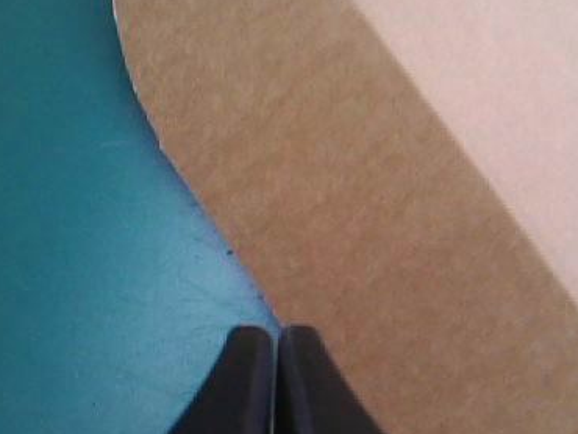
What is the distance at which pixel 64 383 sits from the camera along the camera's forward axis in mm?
304

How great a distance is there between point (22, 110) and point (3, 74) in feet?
0.06

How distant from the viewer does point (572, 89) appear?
30.5 cm

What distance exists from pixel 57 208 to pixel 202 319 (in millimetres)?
75

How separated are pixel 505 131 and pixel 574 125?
0.086 feet

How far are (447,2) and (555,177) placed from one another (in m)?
0.08

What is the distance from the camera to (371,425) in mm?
91

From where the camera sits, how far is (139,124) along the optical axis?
316 millimetres

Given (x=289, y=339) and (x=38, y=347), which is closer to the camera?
(x=289, y=339)

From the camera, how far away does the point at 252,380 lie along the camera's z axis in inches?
3.92

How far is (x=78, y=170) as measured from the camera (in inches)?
12.40

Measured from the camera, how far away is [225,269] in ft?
1.01

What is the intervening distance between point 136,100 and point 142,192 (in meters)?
0.04

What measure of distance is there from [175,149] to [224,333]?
0.07 meters

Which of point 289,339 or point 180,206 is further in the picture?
point 180,206

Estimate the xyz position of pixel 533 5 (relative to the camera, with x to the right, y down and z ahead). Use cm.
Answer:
(9.7, -8.5, 30.9)

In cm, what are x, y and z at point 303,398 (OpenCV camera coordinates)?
(0.2, 2.2, 9.6)

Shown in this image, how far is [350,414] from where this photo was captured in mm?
93

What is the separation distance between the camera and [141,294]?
1.010 ft

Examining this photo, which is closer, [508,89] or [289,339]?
[289,339]

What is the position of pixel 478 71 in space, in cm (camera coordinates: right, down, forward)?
(7.5, -5.8, 30.7)
